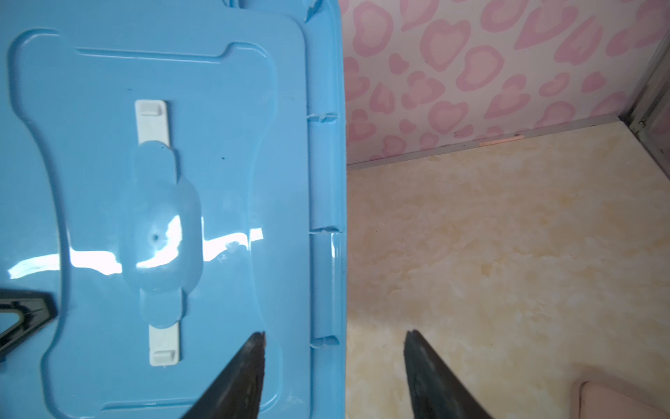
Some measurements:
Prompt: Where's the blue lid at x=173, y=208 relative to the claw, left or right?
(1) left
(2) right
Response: 1

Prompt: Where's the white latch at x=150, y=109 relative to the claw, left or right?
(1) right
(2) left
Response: 2

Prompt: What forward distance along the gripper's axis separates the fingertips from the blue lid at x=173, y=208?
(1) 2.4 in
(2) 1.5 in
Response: 1

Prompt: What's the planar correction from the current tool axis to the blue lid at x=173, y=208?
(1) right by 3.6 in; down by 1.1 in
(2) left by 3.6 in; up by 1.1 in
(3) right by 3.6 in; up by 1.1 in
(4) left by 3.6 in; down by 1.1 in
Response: 2

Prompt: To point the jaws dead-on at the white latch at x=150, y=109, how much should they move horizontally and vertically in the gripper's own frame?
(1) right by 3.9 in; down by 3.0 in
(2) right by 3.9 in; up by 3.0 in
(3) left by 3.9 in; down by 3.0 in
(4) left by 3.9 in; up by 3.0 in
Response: 4

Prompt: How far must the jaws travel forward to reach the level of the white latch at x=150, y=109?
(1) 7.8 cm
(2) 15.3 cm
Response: 1

